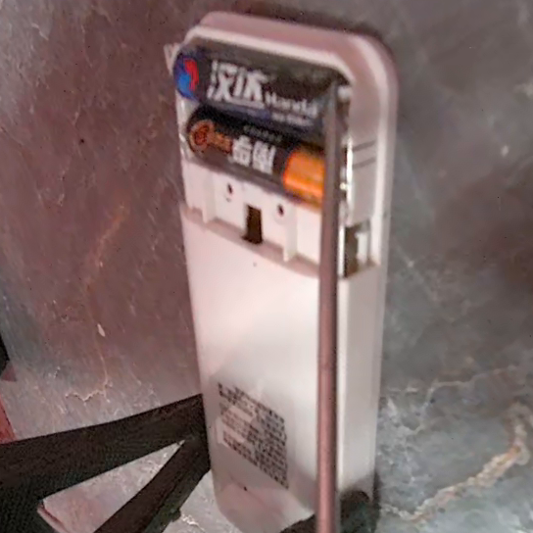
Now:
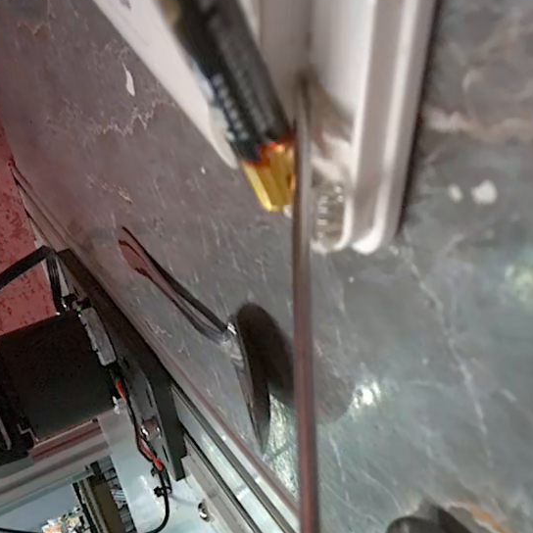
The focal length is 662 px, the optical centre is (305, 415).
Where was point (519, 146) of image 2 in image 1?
out of view
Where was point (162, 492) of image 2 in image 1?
out of view
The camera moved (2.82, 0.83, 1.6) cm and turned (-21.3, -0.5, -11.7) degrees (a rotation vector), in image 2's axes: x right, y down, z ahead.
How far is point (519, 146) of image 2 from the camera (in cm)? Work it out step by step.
Match in image 1: out of view, so can't triangulate
Estimated depth ≈ 8.2 cm
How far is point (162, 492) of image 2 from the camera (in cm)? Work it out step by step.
Match in image 1: out of view, so can't triangulate
Estimated depth ≈ 45.9 cm
